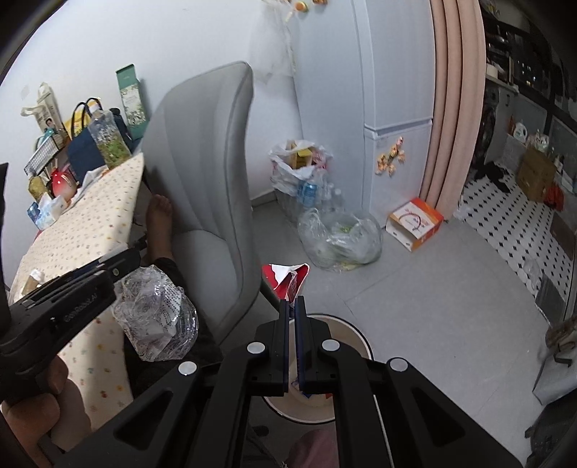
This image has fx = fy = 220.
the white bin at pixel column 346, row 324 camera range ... 437 mm
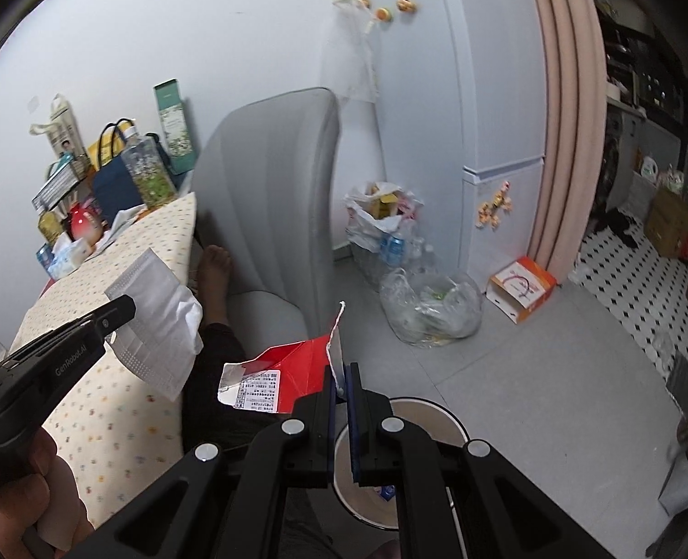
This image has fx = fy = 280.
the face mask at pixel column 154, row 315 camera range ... 181 mm
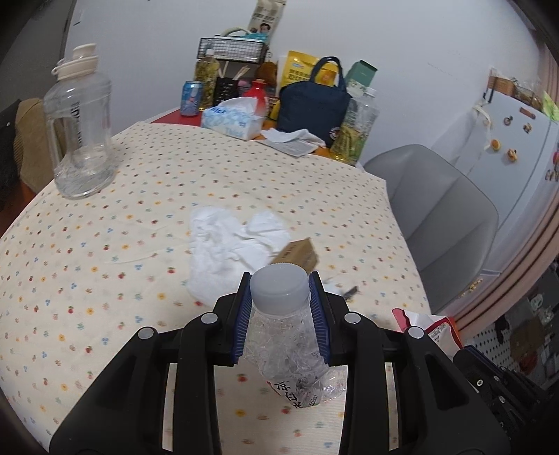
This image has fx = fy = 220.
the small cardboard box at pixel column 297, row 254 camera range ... 207 mm
